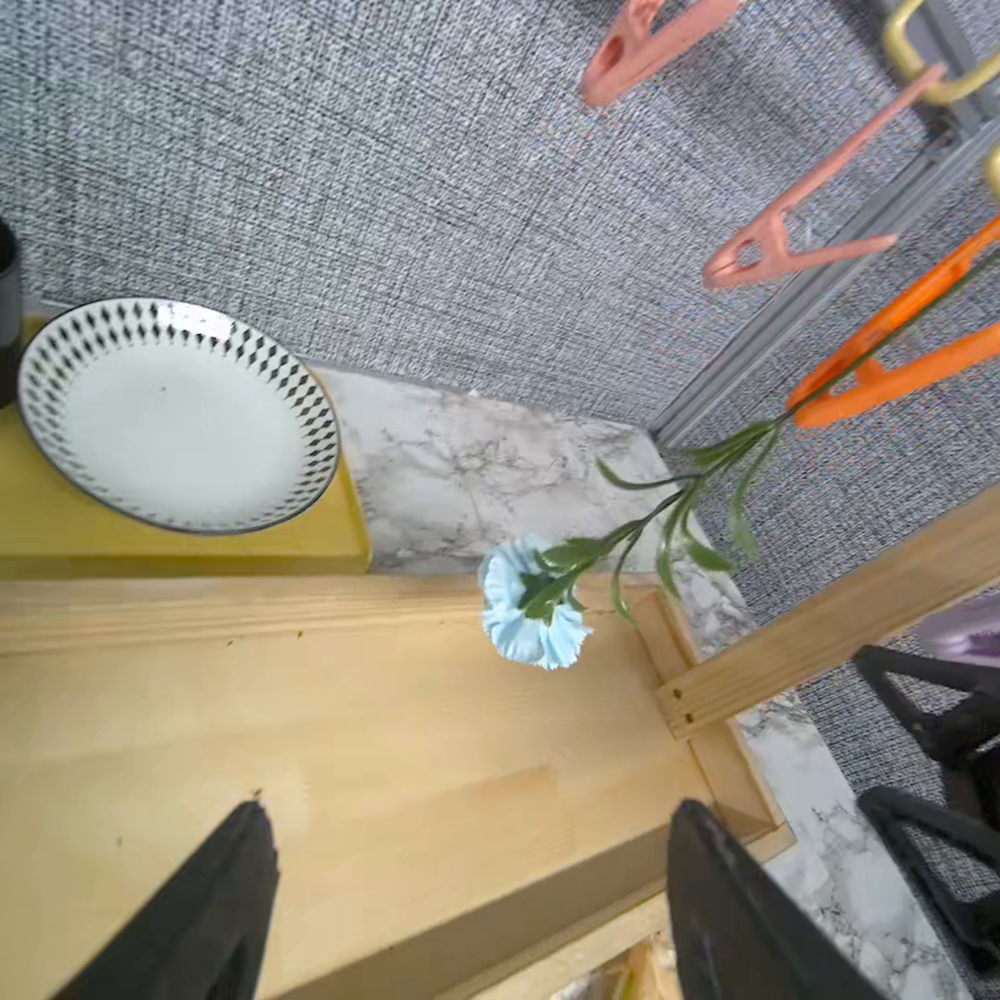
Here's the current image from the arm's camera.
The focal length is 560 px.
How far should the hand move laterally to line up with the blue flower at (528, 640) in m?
0.038 metres to the right
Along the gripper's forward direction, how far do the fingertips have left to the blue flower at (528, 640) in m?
roughly 0.180 metres
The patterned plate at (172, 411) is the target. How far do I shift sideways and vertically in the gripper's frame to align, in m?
0.212 metres to the left, 0.037 metres down
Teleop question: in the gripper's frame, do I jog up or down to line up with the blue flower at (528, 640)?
down
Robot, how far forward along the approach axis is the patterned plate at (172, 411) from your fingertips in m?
roughly 0.336 metres
